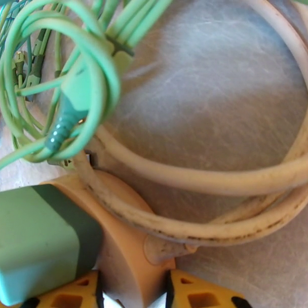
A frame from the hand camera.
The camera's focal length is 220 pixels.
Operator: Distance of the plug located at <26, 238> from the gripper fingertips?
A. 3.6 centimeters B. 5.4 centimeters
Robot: B
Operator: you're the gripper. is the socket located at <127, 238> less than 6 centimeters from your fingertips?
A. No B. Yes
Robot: B
